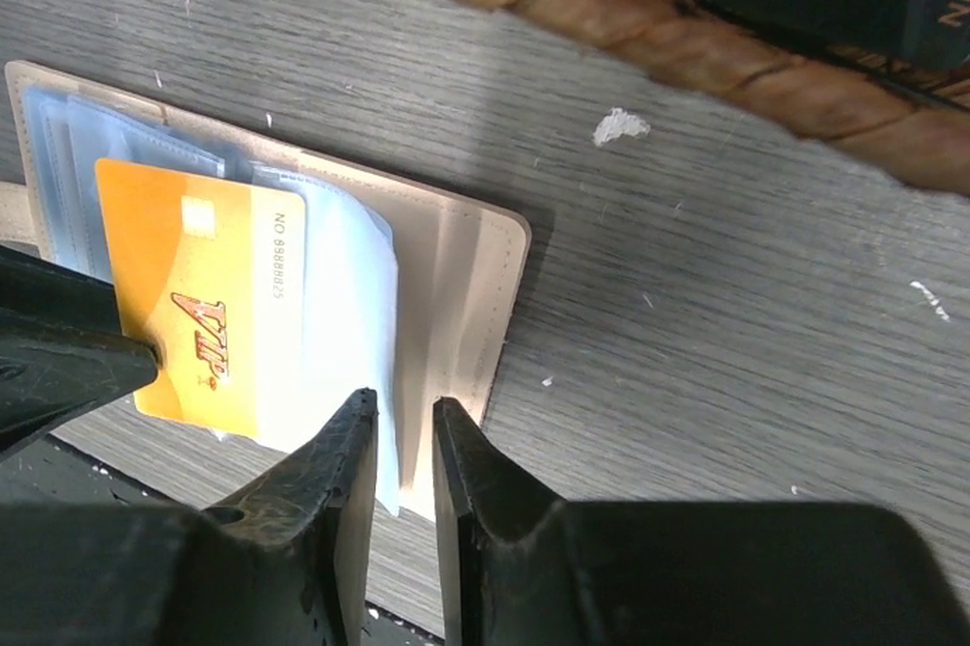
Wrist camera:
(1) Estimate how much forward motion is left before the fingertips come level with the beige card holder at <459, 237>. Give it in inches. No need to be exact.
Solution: 1 inch
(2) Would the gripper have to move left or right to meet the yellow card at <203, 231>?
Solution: left
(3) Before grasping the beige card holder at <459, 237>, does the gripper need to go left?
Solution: no
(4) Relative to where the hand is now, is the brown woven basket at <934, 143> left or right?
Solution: right
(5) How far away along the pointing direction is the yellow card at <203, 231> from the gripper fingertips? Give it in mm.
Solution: 37 millimetres
